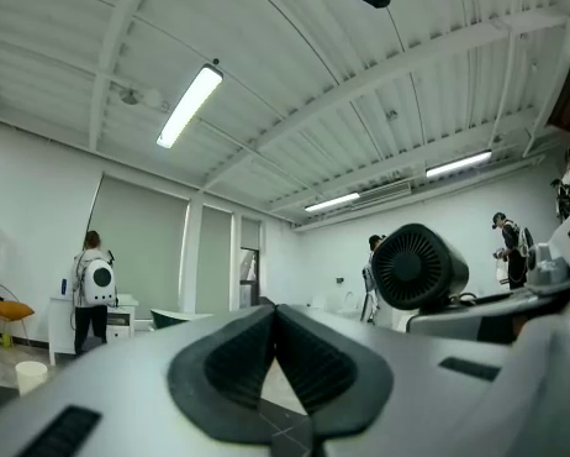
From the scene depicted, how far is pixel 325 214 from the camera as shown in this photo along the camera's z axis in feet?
15.085

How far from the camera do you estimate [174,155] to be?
2361 mm

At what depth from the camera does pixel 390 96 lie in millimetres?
1609

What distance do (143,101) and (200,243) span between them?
7.912ft

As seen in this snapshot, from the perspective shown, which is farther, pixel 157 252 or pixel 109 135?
pixel 157 252

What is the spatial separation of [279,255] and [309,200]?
148.5 cm

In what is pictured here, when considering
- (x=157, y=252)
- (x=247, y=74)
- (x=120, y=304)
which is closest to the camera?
(x=247, y=74)

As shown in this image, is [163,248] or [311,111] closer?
[311,111]

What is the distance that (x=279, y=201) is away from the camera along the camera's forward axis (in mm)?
4020

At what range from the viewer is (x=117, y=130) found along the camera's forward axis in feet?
5.535

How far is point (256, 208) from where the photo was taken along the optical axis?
12.829ft

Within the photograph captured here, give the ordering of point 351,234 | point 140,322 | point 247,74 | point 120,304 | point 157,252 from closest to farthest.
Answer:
1. point 247,74
2. point 120,304
3. point 140,322
4. point 157,252
5. point 351,234

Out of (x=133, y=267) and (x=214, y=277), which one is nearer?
(x=133, y=267)

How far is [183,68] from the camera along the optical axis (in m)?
1.192

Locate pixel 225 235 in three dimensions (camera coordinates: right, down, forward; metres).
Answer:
(-1.184, 0.143, 3.568)

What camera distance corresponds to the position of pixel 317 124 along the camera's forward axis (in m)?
2.035

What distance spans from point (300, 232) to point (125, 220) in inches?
159.57

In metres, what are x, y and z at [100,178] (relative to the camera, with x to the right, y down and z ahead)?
(-2.699, -0.700, 1.935)

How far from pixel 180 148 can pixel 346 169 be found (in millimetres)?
2632

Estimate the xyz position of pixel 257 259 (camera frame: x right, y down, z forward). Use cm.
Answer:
(-63.0, 72.6, 419.6)

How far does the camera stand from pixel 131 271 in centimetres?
218.1

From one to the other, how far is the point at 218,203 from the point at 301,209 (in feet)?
6.425

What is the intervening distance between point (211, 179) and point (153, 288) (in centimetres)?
196.0
